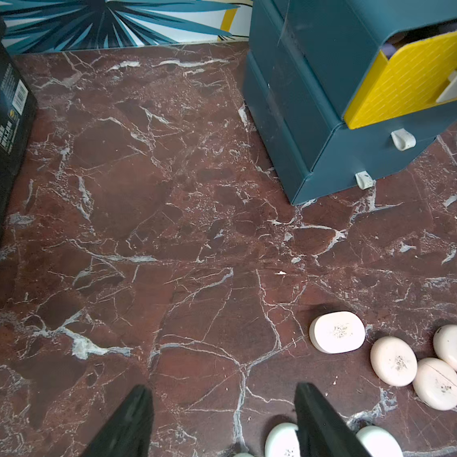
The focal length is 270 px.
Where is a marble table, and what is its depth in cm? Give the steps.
Position in the image: (172, 209)
Endpoints: (227, 45), (227, 456)
Span in the image = 456 − 45 = 411 px
Actual span ≈ 57.6 cm
Distance from the camera = focal length × actual span / span in the image = 270 × 57.6 / 411 = 37.8 cm
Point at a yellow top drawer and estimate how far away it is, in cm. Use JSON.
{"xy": [393, 88], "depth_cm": 21.2}
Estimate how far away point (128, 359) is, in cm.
30.8
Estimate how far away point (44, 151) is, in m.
0.39
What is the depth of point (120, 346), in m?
0.31
